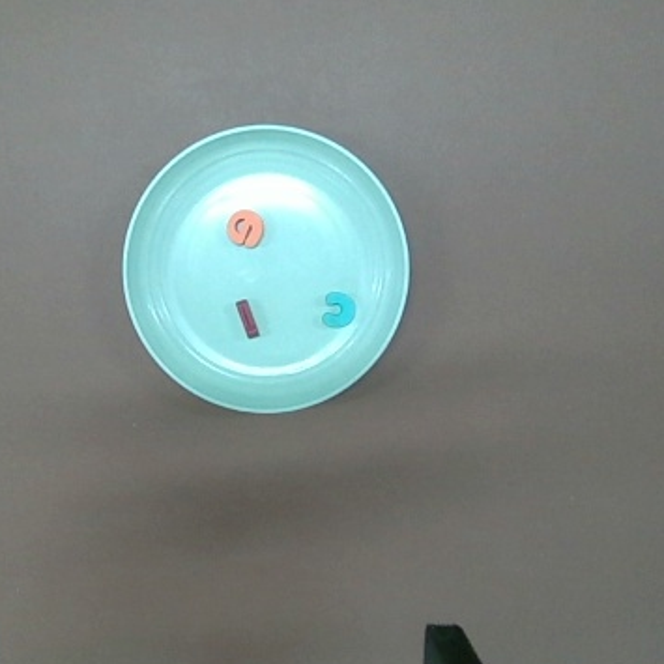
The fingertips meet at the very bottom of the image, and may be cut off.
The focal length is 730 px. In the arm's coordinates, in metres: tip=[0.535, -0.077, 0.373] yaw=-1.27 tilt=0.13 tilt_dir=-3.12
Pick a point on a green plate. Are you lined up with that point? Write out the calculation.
Green plate: pixel (272, 322)
Spot straight below the gripper: (262, 344)
Offset right in the image ≈ 0.008 m
Offset up in the image ≈ 0.015 m
Image right, in the arm's axes = (cos(yaw), sin(yaw)) = (cos(-1.27), sin(-1.27)) = (0.296, -0.955)
Image up, in the arm's axes = (-sin(yaw), cos(yaw)) = (0.955, 0.296)
Move = offset right × image right + offset up × image up = 0.008 × (0.296, -0.955) + 0.015 × (0.955, 0.296) = (0.017, -0.003) m
Target = tip + move = (0.535, -0.077) + (0.017, -0.003) = (0.552, -0.080) m
Length of the move = √(0.017² + (-0.003)²) = 0.017 m
Lined up (within 0.02 m)? 0.017 < 0.02, so yes
